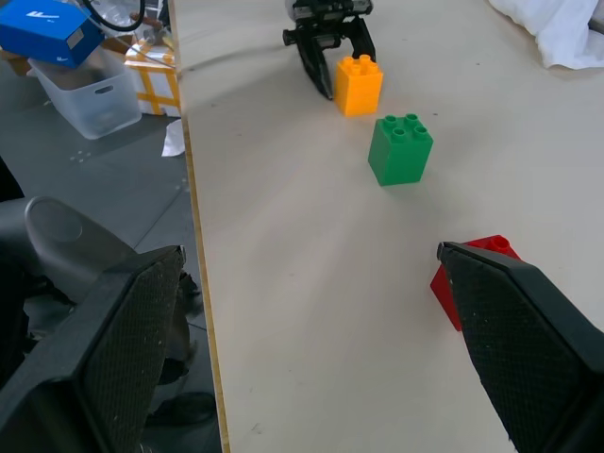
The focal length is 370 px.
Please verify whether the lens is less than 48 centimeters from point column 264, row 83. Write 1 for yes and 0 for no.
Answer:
1
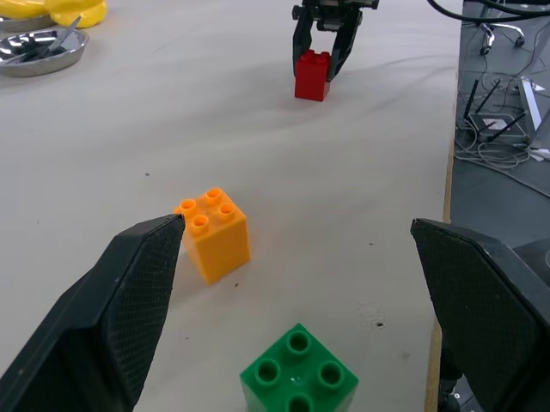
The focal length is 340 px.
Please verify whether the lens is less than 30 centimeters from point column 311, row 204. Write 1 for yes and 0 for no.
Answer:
1
